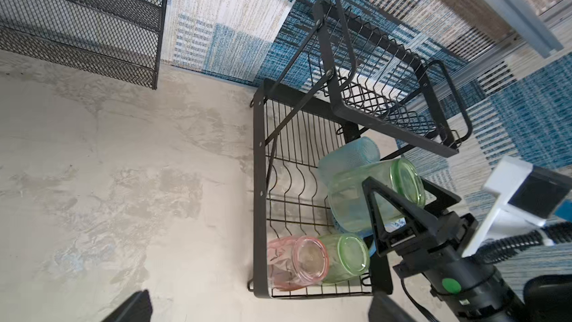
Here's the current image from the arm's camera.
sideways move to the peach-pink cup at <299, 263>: Right: 53 mm
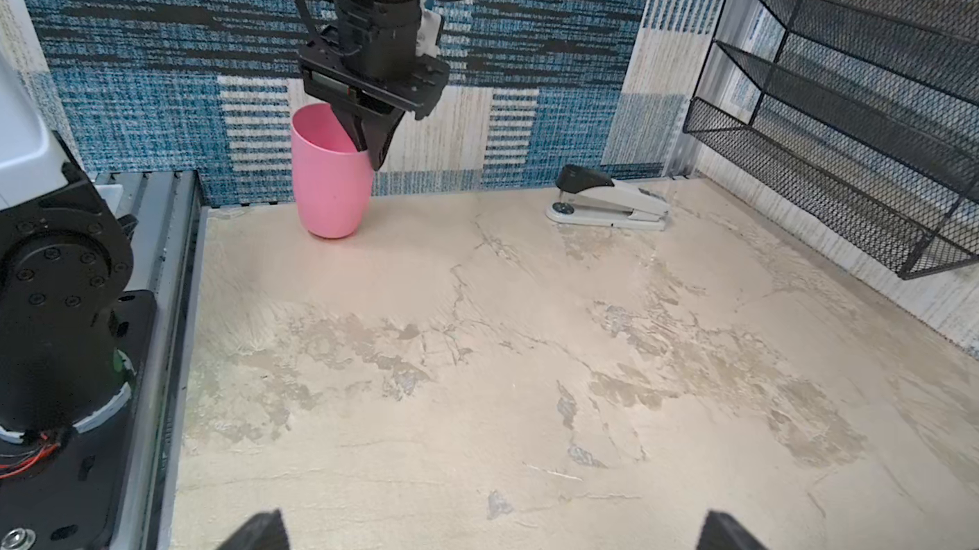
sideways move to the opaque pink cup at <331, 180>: Left: 150 mm
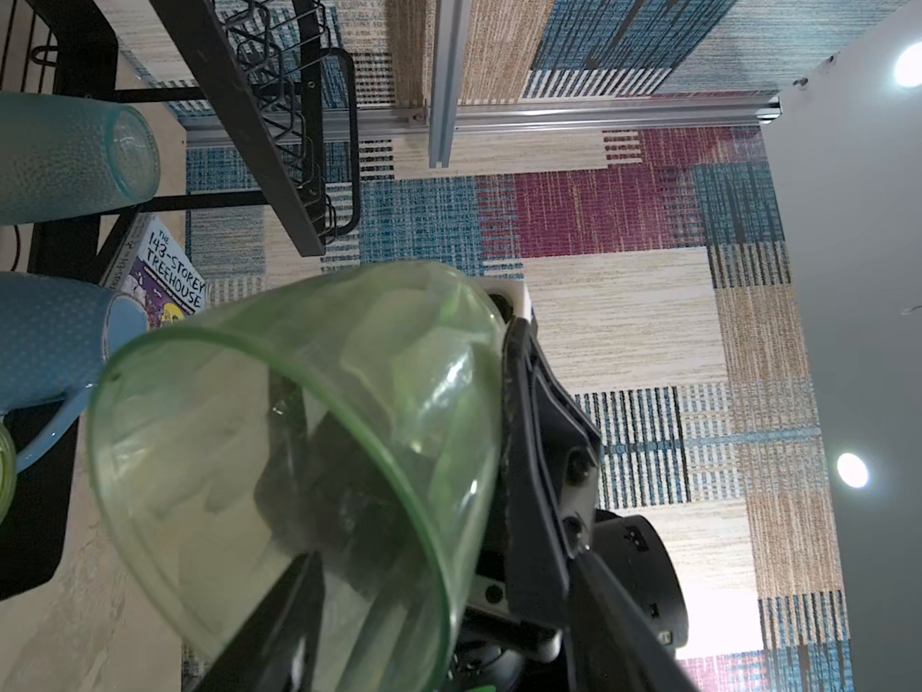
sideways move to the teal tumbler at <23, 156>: Left: 249 mm
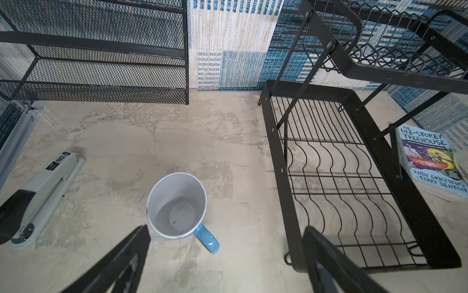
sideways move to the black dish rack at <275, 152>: Right: 113 mm
